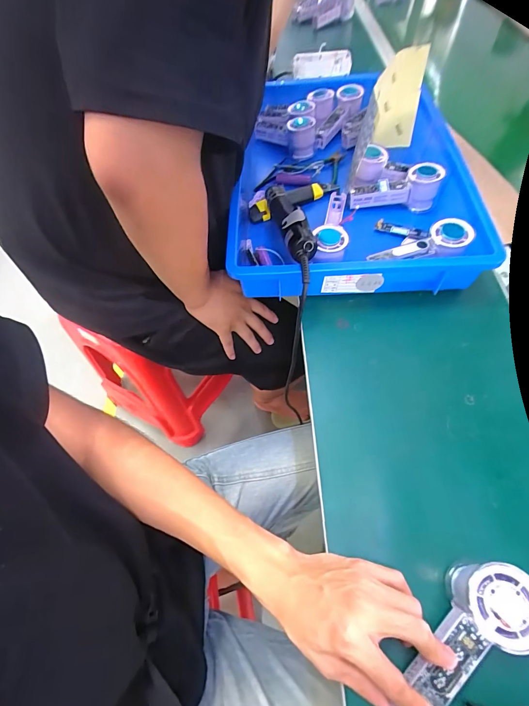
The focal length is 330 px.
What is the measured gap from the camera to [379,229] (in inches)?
22.06

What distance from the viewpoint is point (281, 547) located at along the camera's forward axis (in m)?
0.33

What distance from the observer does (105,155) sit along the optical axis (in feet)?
0.93

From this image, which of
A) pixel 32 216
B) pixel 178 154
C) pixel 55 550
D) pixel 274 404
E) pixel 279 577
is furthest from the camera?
pixel 274 404

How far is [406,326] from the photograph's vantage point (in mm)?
473

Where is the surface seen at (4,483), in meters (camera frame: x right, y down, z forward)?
(-0.160, 0.080, 0.206)

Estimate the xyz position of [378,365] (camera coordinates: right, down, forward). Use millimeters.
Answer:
(153, 17, 449)

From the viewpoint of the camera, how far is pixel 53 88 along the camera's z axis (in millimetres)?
301

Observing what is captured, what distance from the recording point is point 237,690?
0.42m

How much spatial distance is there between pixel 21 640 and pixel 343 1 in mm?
1611

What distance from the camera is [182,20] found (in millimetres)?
256

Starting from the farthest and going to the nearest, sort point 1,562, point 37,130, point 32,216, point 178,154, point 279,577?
point 32,216 → point 37,130 → point 279,577 → point 178,154 → point 1,562

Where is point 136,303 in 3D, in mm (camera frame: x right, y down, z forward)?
(-209, -80, 546)

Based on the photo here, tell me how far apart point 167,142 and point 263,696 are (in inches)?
24.39

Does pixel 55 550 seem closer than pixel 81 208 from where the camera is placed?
Yes

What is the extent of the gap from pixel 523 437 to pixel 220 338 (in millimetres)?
450

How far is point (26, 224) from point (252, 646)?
65.8cm

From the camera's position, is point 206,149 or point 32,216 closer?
point 206,149

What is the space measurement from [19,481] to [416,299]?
501 millimetres

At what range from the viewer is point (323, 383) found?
0.45m

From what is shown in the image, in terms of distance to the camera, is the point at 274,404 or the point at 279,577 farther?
the point at 274,404

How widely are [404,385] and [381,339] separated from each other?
73mm

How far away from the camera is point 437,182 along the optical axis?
1.766 feet
